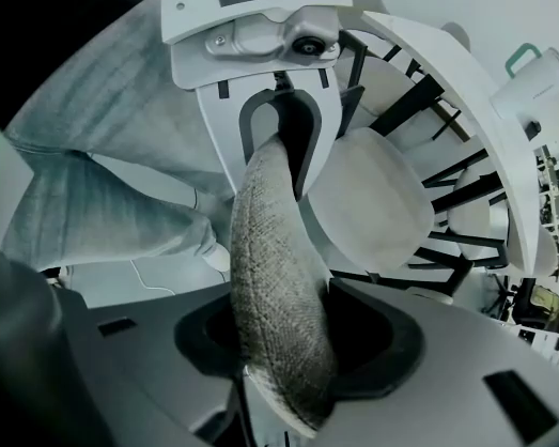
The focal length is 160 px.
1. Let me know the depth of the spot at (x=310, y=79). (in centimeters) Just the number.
8.3
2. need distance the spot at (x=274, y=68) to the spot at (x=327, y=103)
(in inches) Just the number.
1.8
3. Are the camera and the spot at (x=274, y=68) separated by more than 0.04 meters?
yes
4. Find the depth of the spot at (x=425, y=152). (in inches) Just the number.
37.6
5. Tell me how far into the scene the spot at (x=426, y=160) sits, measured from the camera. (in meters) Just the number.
0.949
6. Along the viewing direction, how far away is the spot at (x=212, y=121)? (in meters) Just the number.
0.087
